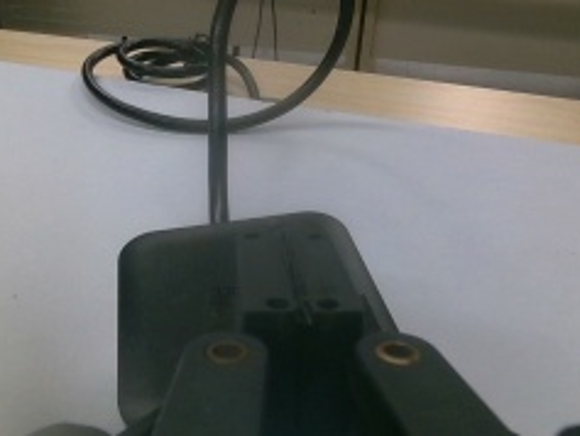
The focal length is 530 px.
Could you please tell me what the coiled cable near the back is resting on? The table
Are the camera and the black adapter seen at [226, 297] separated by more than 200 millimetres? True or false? False
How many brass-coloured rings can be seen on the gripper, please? Two
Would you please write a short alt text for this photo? A dark gripper reaches over a pale surface towards a dark, rounded object with a black cable.
